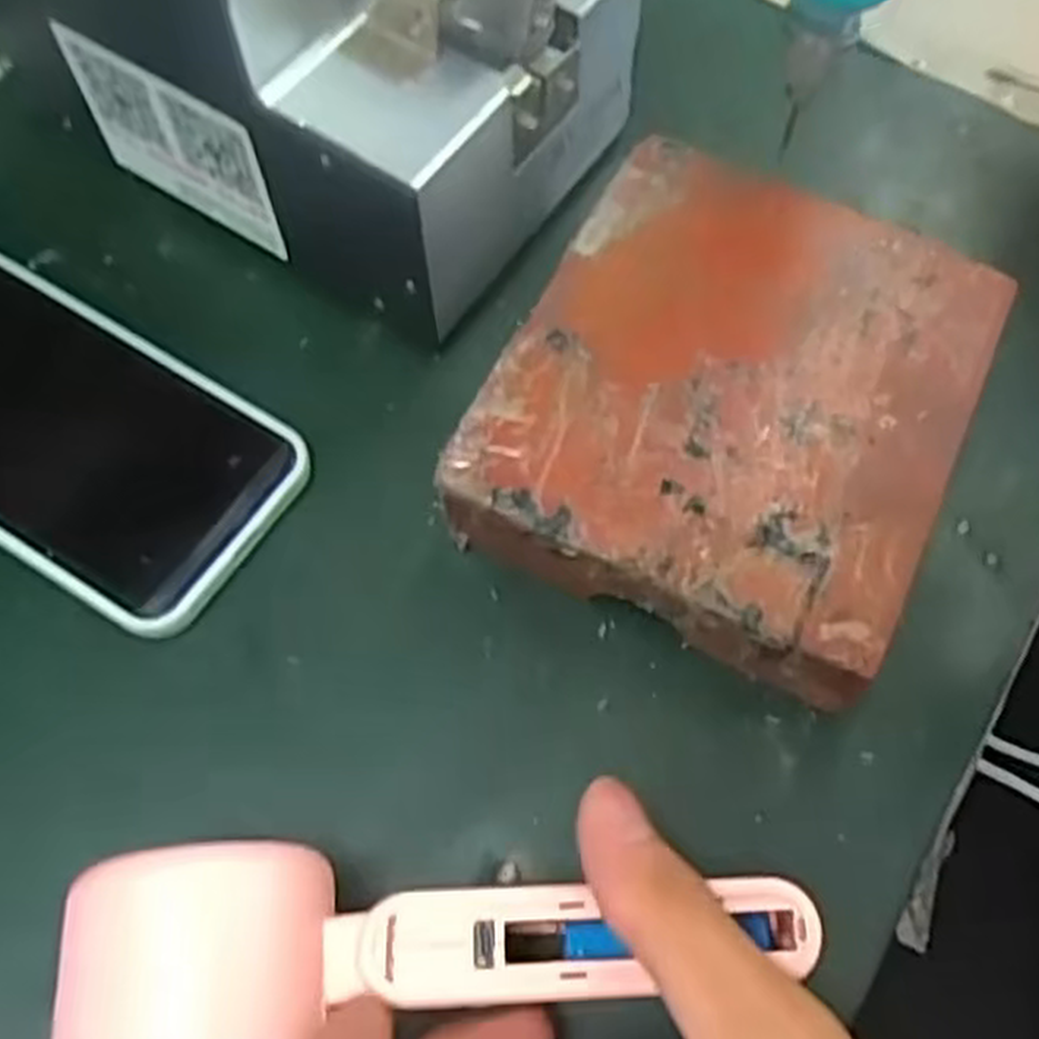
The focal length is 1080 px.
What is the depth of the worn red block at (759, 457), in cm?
33.1
